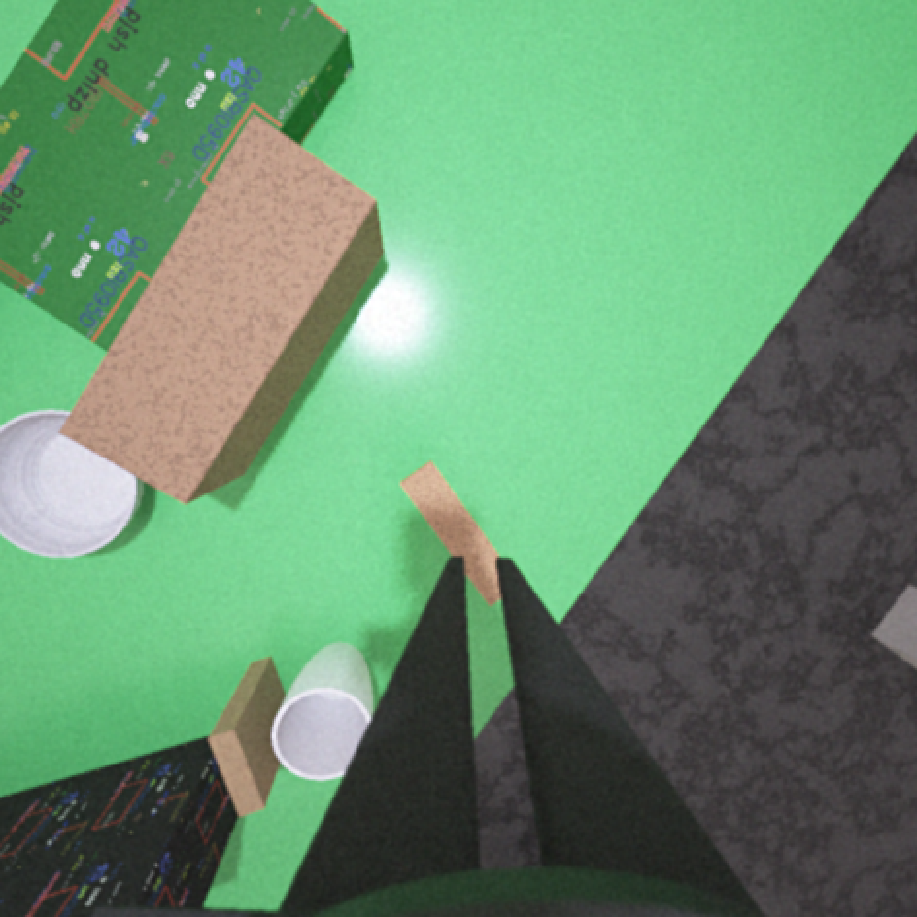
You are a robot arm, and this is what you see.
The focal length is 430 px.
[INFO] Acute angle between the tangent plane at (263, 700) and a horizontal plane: 90°
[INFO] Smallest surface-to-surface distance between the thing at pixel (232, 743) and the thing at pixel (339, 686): 1.3cm
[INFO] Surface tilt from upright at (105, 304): 90°
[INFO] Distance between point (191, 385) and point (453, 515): 18.1cm
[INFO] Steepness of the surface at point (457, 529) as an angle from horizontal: 0°
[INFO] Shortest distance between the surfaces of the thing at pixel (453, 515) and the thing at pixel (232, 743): 14.9cm
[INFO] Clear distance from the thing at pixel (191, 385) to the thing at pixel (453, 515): 9.3cm
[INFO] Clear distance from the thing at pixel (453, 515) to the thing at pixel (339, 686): 9.3cm
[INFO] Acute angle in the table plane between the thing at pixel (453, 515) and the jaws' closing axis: 54°
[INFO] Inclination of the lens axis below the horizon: 78°
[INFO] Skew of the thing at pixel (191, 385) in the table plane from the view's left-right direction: 57°
